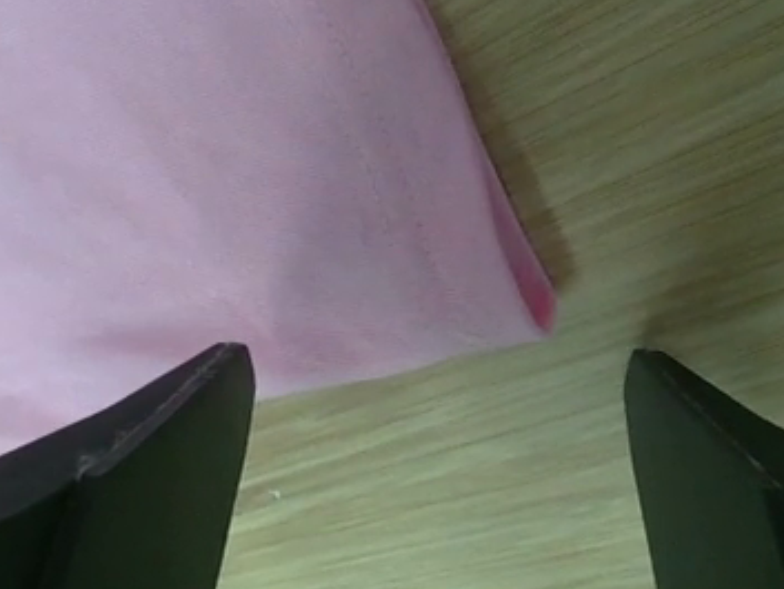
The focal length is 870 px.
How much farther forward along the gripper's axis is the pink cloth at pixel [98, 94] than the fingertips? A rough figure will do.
0.04 meters.

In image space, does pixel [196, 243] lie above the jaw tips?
Yes.

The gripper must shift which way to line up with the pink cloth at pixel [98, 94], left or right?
Left.

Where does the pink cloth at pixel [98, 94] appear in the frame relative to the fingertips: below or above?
Above.

